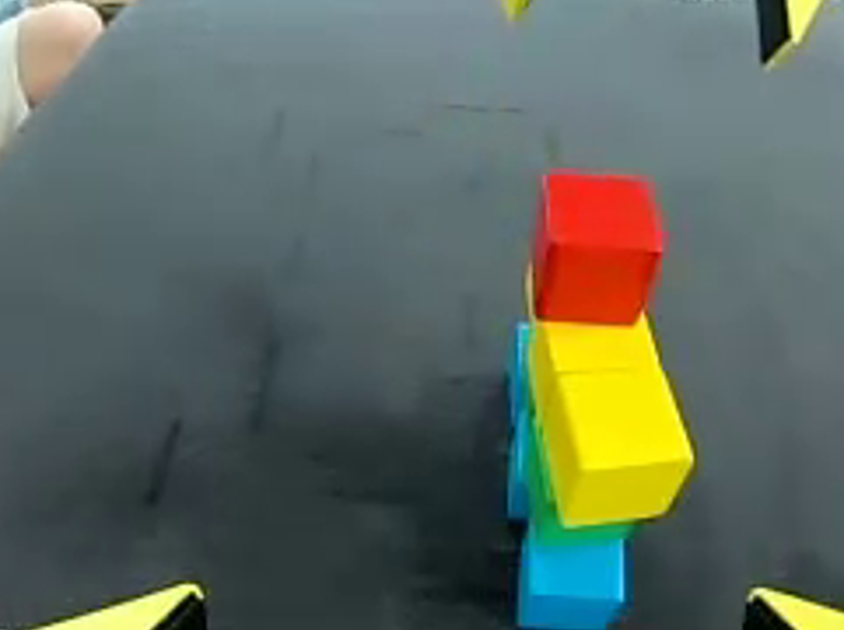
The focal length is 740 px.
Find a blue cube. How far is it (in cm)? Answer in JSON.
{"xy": [565, 579], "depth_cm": 21.6}
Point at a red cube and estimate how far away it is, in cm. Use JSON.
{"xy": [597, 246], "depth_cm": 18.6}
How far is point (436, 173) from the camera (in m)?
0.397
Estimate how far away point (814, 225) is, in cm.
39.6
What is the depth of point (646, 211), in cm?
19.7
